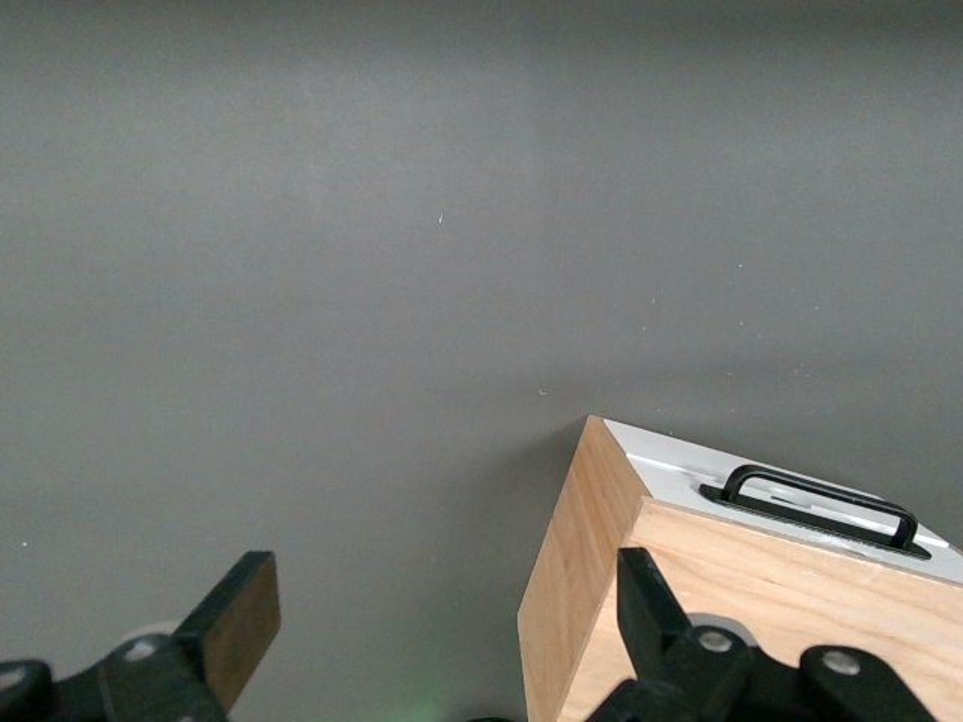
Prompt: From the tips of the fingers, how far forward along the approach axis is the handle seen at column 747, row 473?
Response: 29.7 cm

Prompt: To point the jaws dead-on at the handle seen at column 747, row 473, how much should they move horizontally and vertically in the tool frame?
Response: Right 21.8 cm, down 4.8 cm

